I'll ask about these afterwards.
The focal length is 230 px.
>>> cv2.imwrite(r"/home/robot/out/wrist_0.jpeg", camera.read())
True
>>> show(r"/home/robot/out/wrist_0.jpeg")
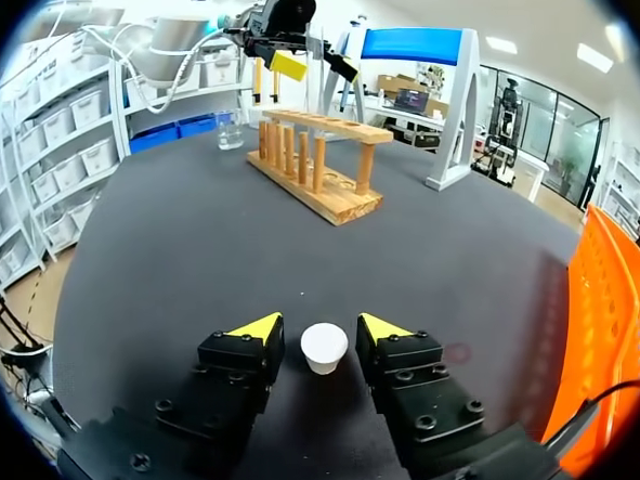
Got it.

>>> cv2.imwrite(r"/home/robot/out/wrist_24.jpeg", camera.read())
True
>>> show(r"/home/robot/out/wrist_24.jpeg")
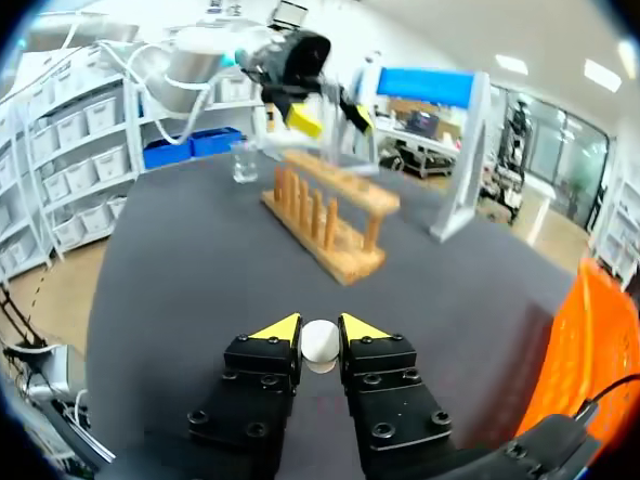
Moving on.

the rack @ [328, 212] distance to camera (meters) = 0.242
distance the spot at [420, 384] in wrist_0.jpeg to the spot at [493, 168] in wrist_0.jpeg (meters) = 3.384
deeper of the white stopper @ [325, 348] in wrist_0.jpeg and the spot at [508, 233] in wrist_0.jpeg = spot at [508, 233] in wrist_0.jpeg
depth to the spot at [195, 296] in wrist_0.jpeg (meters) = 0.144
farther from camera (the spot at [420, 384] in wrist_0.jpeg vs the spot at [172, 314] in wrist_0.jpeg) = spot at [172, 314] in wrist_0.jpeg
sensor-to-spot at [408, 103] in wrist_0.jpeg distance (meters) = 1.854
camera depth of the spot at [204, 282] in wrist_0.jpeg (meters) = 0.155
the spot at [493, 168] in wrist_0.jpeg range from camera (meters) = 2.323
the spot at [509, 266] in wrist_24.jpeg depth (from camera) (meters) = 0.272
